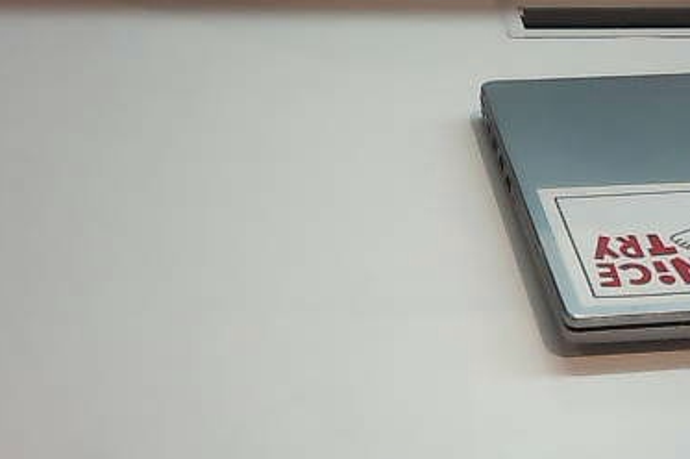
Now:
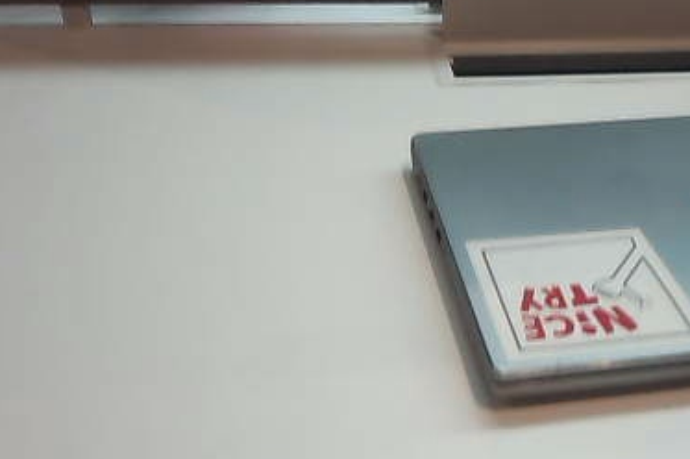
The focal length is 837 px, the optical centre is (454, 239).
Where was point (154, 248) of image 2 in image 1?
[222, 187]
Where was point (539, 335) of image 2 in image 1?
[614, 283]
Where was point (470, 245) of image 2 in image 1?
[542, 192]
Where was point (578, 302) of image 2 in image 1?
[655, 252]
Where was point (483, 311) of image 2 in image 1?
[556, 257]
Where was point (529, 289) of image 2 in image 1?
[604, 237]
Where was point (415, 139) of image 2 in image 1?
[485, 87]
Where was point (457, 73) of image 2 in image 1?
[528, 25]
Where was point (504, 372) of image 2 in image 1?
[577, 318]
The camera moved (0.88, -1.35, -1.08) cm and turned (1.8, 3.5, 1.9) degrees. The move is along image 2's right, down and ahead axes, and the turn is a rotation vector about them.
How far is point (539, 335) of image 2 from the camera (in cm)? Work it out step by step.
Match in image 1: (614, 283)
Lens distortion: small
With the camera's turn undone = (614, 283) rotated by (-1.8, -3.5, -1.9) degrees = (564, 304)
Parallax in y = 304 - 335 = -31 px
Pixels from centre = 304 - 239 = 65 px
Depth = (focal length · move down - pixels from centre · move ahead) / parallax = (837 · (-1.35) - 65 · (-1.08)) / (-31) = (-1129.95 - (-70.2)) / (-31) = -1059.75 / (-31) = 34.2 cm
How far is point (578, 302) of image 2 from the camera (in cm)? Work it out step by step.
Match in image 1: (655, 252)
Lens distortion: small
With the camera's turn undone = (655, 252) rotated by (-1.8, -3.5, -1.9) degrees = (603, 272)
Parallax in y = 272 - 302 = -30 px
Pixels from centre = 272 - 239 = 33 px
Depth = (focal length · move down - pixels from centre · move ahead) / parallax = (837 · (-1.35) - 33 · (-1.08)) / (-30) = (-1129.95 - (-35.64)) / (-30) = -1094.31 / (-30) = 36.5 cm
